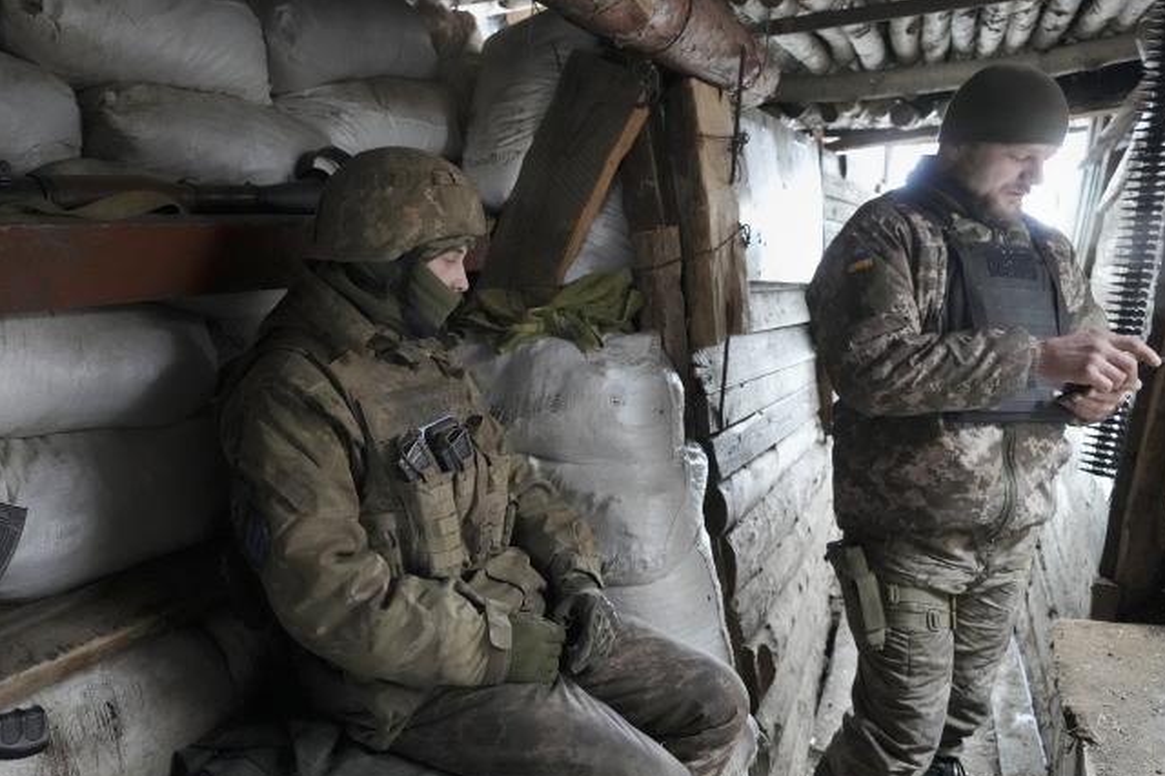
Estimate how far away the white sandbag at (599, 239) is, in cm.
304.3
